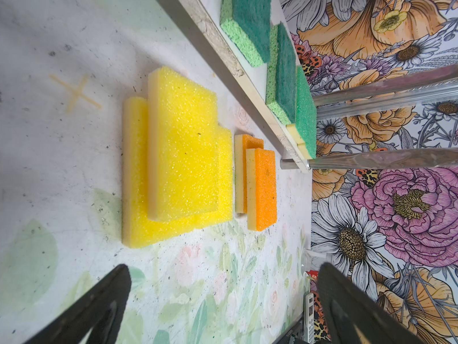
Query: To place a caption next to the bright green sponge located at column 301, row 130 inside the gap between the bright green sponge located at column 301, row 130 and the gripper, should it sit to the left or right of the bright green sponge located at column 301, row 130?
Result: Left.
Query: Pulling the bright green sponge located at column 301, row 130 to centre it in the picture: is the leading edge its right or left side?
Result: Left.
